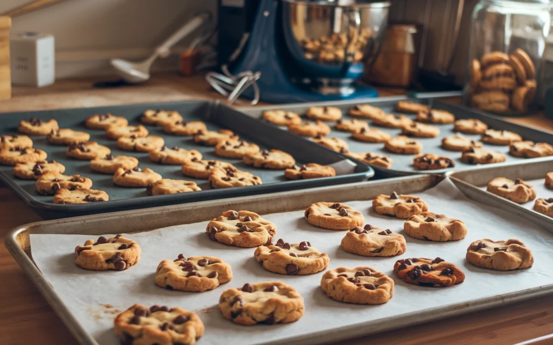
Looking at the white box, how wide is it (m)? 0.10 meters
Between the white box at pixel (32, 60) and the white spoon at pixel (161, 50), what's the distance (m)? 0.35 meters
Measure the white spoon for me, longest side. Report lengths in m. 0.27 meters
